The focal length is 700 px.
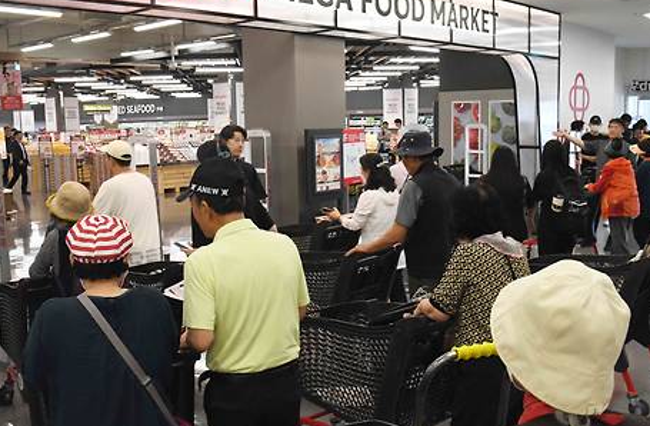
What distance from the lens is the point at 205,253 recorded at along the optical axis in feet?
7.59

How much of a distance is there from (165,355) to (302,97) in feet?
19.7

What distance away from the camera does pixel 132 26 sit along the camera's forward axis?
48.1 ft

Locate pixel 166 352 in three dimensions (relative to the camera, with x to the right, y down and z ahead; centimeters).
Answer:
(-49, 43, 218)

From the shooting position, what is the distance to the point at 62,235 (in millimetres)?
3831

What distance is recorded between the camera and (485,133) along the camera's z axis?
1217cm

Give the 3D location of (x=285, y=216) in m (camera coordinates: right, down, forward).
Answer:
(-0.47, 0.04, 8.31)

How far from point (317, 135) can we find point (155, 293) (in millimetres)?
5876

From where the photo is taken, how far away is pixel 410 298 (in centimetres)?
441

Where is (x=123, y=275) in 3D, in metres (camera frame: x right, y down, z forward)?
(-0.63, 0.19, 2.21)

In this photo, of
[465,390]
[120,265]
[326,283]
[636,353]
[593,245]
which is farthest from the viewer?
[593,245]

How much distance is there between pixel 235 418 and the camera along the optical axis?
7.91ft

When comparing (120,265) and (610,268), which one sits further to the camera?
(610,268)

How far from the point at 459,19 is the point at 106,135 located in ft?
50.4

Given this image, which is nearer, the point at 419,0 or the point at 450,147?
the point at 419,0

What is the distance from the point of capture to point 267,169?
792 cm

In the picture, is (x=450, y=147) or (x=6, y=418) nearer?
(x=6, y=418)

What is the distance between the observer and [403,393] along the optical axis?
291 centimetres

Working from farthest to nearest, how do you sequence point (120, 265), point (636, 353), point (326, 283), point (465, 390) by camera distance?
point (636, 353)
point (326, 283)
point (465, 390)
point (120, 265)

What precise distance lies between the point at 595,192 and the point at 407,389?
516 centimetres

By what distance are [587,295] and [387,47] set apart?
583 inches

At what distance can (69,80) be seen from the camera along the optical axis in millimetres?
25822

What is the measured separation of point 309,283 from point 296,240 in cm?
116
